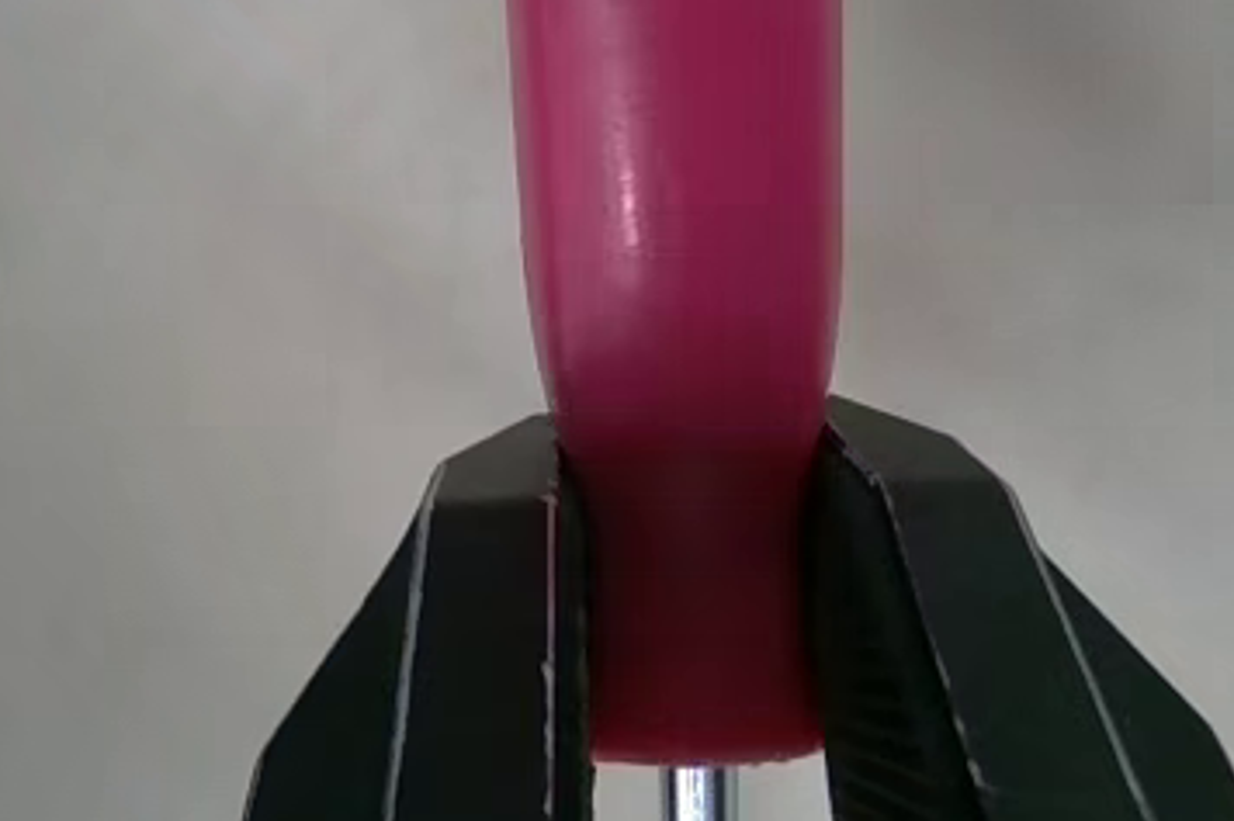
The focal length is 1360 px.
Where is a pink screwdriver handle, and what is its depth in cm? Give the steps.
Pixel: (670, 60)
Edge pixels: (521, 151), (840, 148)
Size in pixels = √((840 − 521)² + (151 − 148)²) = 319 px
Physical size ≈ 2.0 cm
Depth = focal length × physical size / size in pixels = 1360 × 2.0 / 319 = 8.5 cm
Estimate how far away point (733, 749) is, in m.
0.09
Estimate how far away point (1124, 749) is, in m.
0.06
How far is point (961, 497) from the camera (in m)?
0.08
